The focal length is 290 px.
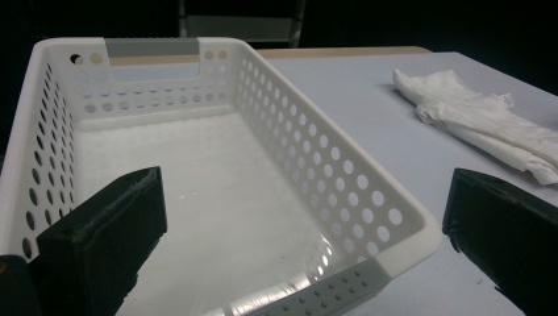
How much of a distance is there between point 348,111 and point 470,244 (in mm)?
311

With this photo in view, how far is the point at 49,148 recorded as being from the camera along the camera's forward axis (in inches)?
6.65

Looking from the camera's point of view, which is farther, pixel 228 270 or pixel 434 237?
pixel 228 270

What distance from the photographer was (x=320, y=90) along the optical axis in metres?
0.41

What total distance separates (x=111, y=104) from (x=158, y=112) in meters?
0.04

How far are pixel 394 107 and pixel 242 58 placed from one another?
0.761 feet

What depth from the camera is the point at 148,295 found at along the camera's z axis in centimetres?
16.5

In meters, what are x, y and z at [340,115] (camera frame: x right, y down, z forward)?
(0.078, -0.055, 0.363)

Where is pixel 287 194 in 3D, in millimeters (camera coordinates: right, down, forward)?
(7, 30, 239)

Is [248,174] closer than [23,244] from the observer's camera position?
No

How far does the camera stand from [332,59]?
0.52 m

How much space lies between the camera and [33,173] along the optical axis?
0.454 ft

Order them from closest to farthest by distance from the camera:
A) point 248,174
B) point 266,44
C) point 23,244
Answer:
point 23,244 < point 248,174 < point 266,44

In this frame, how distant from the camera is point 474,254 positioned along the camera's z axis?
7.7 centimetres

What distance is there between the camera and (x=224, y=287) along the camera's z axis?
175mm

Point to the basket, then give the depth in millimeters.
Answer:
[342, 171], 187 millimeters

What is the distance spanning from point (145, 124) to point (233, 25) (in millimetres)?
1620

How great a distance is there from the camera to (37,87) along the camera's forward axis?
0.18 meters
